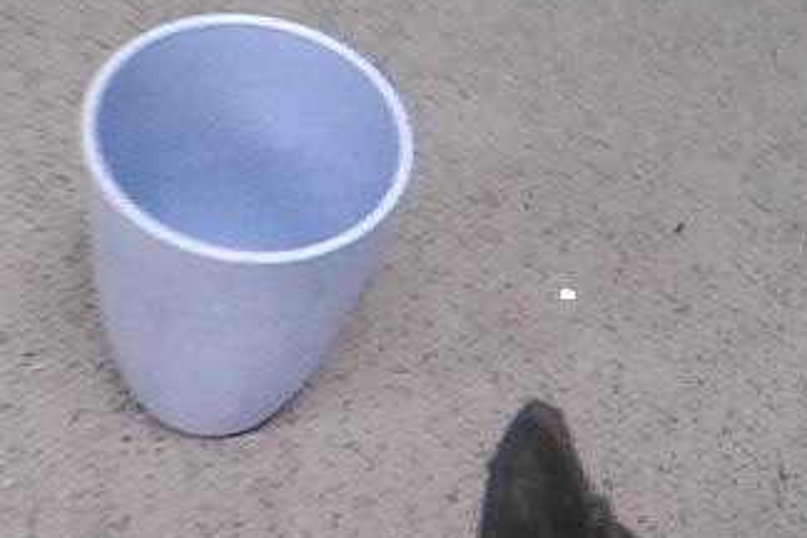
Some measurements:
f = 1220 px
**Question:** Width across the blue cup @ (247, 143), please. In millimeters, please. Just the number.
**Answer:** 68

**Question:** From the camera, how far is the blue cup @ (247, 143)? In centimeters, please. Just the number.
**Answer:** 33.6

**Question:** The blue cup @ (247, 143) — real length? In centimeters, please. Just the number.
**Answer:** 11.5

